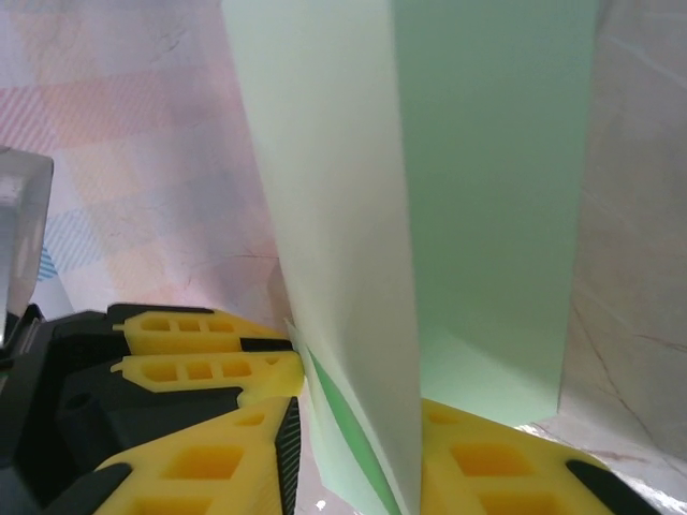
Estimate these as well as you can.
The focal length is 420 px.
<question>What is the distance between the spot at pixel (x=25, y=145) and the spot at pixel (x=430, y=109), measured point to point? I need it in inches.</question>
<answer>18.7 inches</answer>
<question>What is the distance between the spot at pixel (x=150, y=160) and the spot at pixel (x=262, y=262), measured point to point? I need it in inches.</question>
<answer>3.4 inches</answer>
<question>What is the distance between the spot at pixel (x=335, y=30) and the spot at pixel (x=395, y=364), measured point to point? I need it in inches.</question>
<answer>2.8 inches</answer>
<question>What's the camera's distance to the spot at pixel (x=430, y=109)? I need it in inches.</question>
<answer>3.2 inches</answer>
